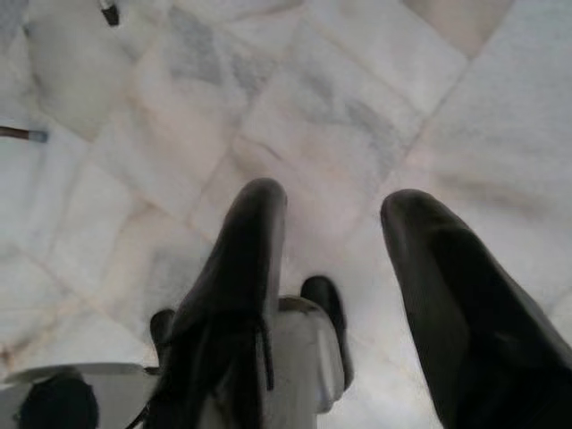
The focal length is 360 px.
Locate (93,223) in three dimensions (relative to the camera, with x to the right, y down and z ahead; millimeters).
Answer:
(-397, 24, 745)

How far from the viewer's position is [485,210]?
1.878 ft

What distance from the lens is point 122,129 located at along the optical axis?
74.0 centimetres

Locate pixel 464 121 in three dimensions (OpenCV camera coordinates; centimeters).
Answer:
(29.4, -14.8, 58.3)

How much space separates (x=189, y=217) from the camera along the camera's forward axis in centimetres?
69.2

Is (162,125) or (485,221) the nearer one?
(485,221)

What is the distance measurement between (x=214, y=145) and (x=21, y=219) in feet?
1.597

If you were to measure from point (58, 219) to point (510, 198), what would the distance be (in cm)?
86.9

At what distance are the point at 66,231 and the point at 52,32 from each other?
46.7cm

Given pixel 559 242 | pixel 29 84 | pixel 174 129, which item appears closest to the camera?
pixel 559 242

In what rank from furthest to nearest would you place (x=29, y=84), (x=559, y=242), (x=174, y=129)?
1. (x=29, y=84)
2. (x=174, y=129)
3. (x=559, y=242)

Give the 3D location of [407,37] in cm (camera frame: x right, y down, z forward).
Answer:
(20.9, -29.9, 60.7)

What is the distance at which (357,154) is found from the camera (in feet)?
2.041

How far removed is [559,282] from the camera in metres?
0.545

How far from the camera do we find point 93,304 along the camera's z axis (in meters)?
0.740

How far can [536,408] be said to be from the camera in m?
0.071

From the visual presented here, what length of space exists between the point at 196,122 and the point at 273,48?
202 mm

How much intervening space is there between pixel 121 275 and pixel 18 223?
0.294 meters

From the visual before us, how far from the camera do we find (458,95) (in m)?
0.587

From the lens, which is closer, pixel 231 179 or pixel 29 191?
pixel 231 179

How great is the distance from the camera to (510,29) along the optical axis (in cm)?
57.1

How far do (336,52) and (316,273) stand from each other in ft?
1.293
